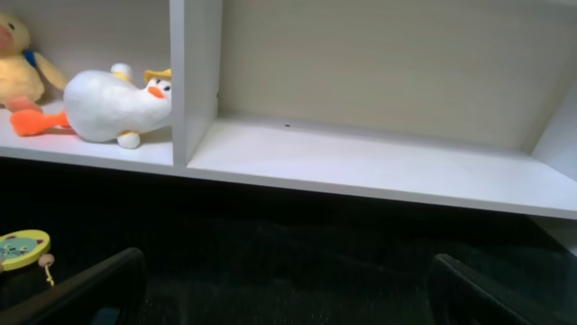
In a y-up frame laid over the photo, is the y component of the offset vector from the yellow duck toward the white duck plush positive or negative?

negative

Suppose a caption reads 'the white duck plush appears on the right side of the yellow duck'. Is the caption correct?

yes

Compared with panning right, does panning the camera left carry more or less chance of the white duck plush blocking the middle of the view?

more

